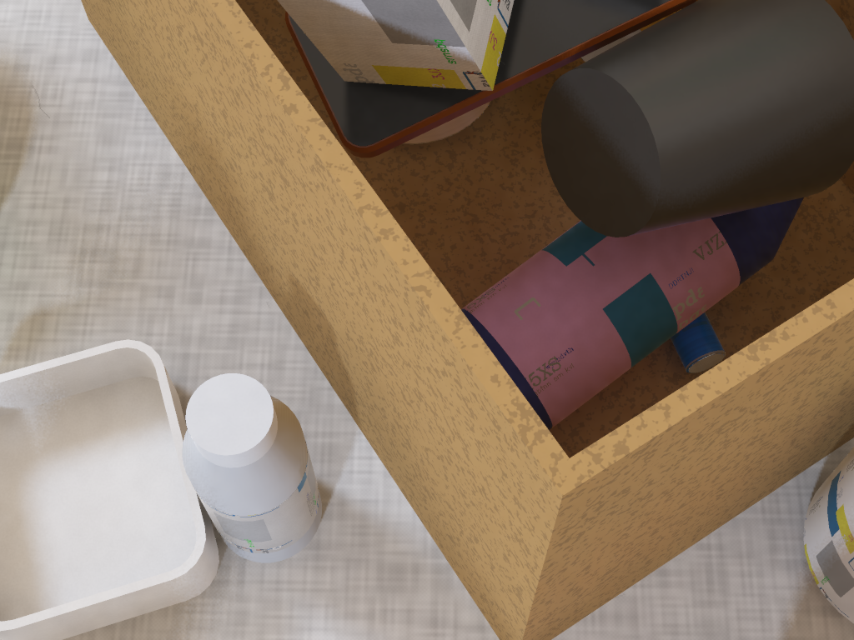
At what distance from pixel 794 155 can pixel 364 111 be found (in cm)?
15.0

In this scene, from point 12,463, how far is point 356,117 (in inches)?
8.63

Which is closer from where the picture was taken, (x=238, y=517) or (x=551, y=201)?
(x=238, y=517)

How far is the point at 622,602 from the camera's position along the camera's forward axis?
52.9 centimetres

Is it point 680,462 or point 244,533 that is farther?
point 244,533

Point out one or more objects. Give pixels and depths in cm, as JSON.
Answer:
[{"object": "bottle", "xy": [251, 468], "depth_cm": 45.5}]

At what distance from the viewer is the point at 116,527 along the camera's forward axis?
21.31 inches

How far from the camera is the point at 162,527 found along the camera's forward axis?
541mm

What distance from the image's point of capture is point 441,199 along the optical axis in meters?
0.607

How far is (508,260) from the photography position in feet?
1.945

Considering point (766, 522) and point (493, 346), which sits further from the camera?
point (766, 522)

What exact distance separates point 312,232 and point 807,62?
0.176m

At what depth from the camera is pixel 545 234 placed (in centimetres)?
59.9

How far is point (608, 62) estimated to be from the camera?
0.431m

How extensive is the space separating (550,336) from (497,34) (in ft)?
0.398

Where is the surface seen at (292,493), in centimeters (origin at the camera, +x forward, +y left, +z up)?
(48.0, 5.0, -6.4)

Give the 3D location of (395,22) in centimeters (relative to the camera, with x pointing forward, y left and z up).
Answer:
(41.5, 1.0, 9.5)

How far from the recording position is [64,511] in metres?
0.544
